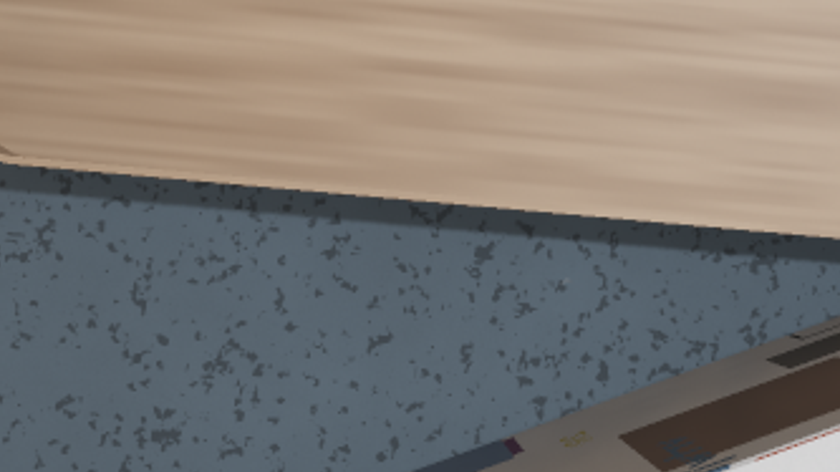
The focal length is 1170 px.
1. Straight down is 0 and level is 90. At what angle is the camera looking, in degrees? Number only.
5
